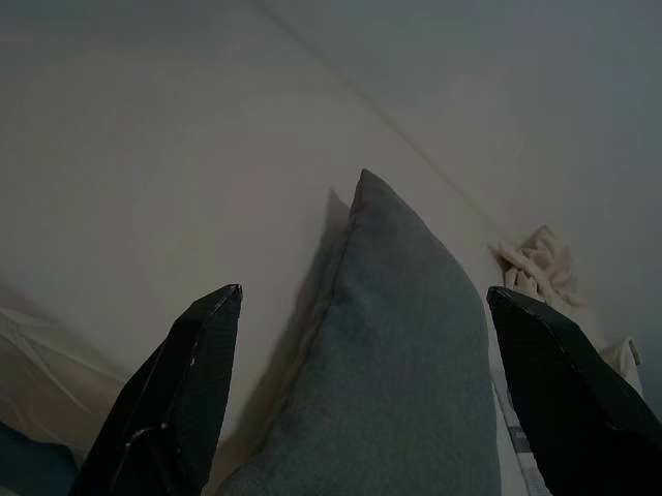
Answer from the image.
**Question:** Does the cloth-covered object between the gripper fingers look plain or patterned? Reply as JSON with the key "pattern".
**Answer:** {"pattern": "plain"}

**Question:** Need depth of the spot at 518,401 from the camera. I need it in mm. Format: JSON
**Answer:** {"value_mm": 93}

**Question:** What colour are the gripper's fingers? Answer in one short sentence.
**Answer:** The gripper's fingers are black.

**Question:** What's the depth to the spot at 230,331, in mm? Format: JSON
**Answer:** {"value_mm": 102}

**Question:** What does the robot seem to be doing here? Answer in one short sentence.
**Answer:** It seems to be reaching for the cushion between its open fingers.

